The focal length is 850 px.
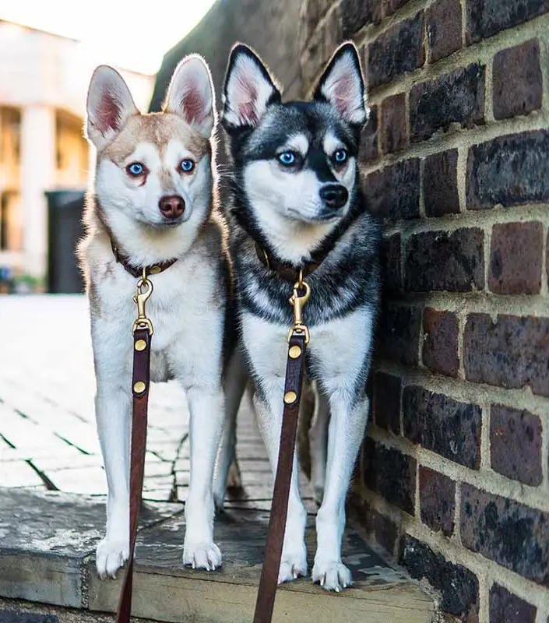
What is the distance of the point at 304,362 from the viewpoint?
7.43 feet

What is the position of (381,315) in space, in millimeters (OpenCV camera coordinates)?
(320, 13, 2521)

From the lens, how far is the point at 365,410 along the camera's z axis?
233 cm

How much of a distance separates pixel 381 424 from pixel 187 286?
2.33ft

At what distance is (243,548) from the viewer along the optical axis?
245 cm

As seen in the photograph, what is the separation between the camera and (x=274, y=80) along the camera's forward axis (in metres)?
2.43

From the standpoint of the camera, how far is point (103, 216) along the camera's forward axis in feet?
8.10

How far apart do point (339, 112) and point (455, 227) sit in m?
0.59

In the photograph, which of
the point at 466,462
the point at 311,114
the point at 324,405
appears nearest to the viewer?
the point at 466,462

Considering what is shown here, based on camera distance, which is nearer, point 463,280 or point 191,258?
point 463,280

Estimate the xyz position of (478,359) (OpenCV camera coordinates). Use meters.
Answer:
(0.46, 0.11, 1.92)

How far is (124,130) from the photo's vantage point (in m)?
2.51

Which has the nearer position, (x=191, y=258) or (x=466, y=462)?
(x=466, y=462)

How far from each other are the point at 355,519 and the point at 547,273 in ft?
4.56

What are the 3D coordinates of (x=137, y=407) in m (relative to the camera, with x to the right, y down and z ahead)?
(-0.34, 0.24, 2.13)

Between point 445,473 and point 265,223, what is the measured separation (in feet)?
2.68

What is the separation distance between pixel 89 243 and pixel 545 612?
1.60m

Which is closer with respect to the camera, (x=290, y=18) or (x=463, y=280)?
(x=463, y=280)

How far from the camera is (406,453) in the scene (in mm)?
2338

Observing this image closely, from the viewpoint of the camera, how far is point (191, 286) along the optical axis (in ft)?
7.93

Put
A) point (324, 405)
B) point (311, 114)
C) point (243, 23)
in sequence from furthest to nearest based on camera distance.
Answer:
point (243, 23)
point (324, 405)
point (311, 114)

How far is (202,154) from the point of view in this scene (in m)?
2.49

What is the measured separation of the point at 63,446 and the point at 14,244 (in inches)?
1095
